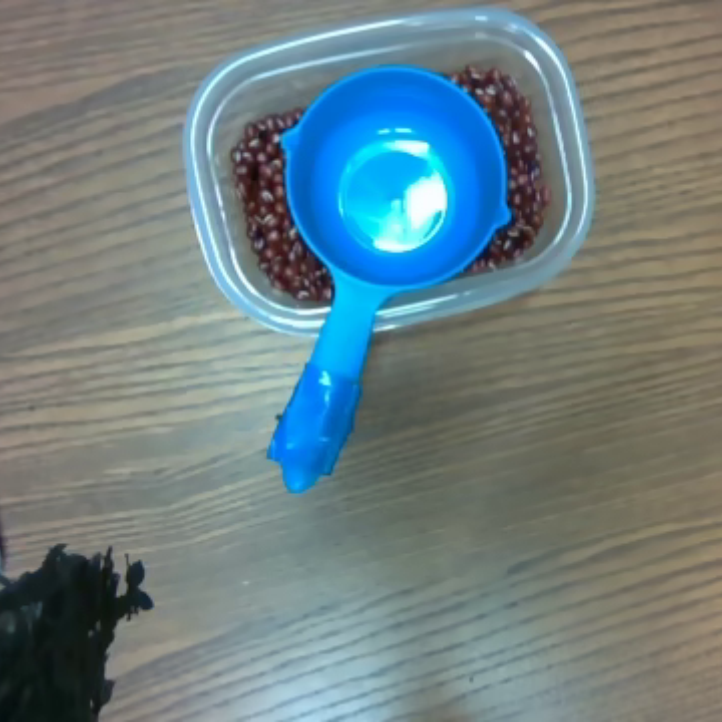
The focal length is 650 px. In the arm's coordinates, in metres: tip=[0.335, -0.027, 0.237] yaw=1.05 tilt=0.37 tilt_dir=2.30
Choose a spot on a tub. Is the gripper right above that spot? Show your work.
Tub: pixel (554, 121)
Spot straight below the gripper: (384, 386)
Offset right in the picture ≈ 0.070 m
Offset up in the picture ≈ 0.120 m
Picture right, in the arm's axes = (cos(yaw), sin(yaw)) = (cos(1.05), sin(1.05)) = (0.498, 0.867)
Picture up, in the arm's axes = (-sin(yaw), cos(yaw)) = (-0.867, 0.498)
Move = offset right * picture right + offset up * picture up = 0.070 * (0.498, 0.867) + 0.120 * (-0.867, 0.498) = (-0.069, 0.120) m
Target = tip + move = (0.335, -0.027) + (-0.069, 0.120) = (0.266, 0.093) m
Distance to move = sqrt((-0.069)^2 + 0.120^2) = 0.138 m
Lined up (within 0.02 m)? 0.138 >= 0.02, so no
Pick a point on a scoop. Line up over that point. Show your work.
Scoop: pixel (384, 191)
Spot straight below the gripper: (384, 386)
Offset right in the picture ≈ -0.001 m
Offset up in the picture ≈ 0.094 m
Picture right, in the arm's axes = (cos(yaw), sin(yaw)) = (cos(1.05), sin(1.05)) = (0.498, 0.867)
Picture up, in the arm's axes = (-sin(yaw), cos(yaw)) = (-0.867, 0.498)
Move = offset right * picture right + offset up * picture up = -0.001 * (0.498, 0.867) + 0.094 * (-0.867, 0.498) = (-0.082, 0.046) m
Target = tip + move = (0.335, -0.027) + (-0.082, 0.046) = (0.253, 0.019) m
Distance to move = sqrt((-0.082)^2 + 0.046^2) = 0.094 m
Lined up before moving (within 0.02 m)? 0.094 >= 0.02, so no
